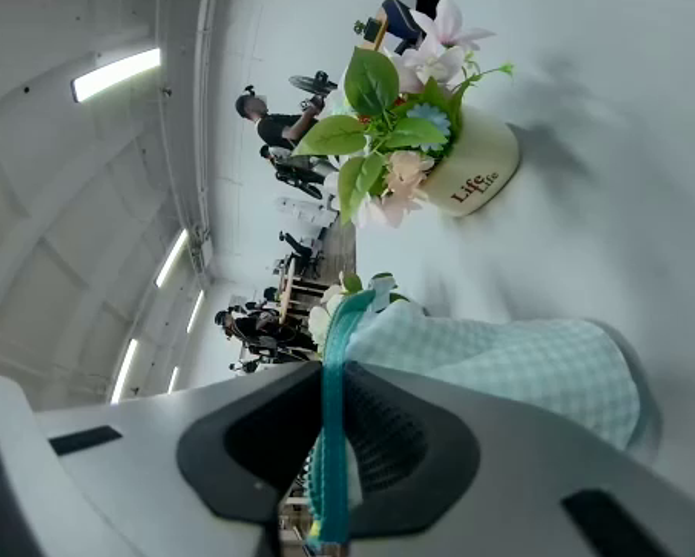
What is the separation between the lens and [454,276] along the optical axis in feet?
0.88

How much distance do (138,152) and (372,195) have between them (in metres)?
4.35

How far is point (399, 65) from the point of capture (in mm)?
127

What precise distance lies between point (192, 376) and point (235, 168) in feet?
14.90

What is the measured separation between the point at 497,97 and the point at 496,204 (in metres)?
0.15

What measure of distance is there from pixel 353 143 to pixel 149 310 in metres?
5.21

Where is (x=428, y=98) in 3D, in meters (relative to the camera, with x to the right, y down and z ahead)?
(0.061, -0.127, 0.134)

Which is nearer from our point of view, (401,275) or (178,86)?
(401,275)

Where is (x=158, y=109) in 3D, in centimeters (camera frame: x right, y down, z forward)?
(-280.7, -244.6, 226.9)

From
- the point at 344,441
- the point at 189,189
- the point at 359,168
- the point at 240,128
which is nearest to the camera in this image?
the point at 344,441

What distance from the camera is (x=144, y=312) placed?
137.16 inches

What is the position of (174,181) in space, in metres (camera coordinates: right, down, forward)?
(-2.989, -1.607, 3.162)

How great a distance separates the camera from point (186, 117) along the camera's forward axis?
2612 millimetres

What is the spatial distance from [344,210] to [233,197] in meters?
5.15

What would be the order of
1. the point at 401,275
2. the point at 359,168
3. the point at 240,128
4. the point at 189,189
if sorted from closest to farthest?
1. the point at 359,168
2. the point at 401,275
3. the point at 240,128
4. the point at 189,189

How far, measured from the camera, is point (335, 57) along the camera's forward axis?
2275 millimetres

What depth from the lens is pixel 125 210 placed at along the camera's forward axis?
2.60 metres

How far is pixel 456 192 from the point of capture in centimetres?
22.3

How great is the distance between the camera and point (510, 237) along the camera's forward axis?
0.653 feet

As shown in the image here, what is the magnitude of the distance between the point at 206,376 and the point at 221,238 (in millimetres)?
3183

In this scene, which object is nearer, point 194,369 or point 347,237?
point 347,237

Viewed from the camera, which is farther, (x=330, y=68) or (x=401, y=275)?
(x=330, y=68)

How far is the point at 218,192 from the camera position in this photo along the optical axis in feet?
14.02
